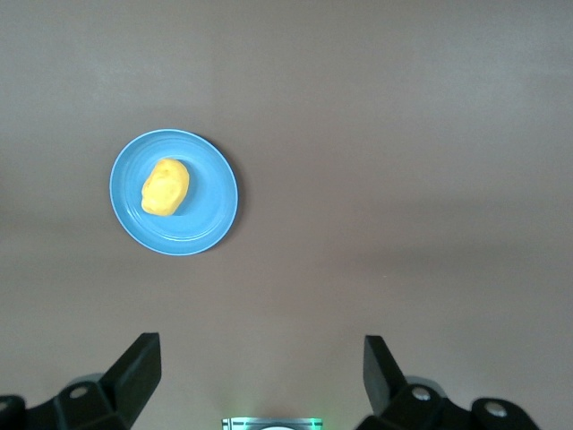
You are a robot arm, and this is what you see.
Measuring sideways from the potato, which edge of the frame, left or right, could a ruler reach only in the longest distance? right
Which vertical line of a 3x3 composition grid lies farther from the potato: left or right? right
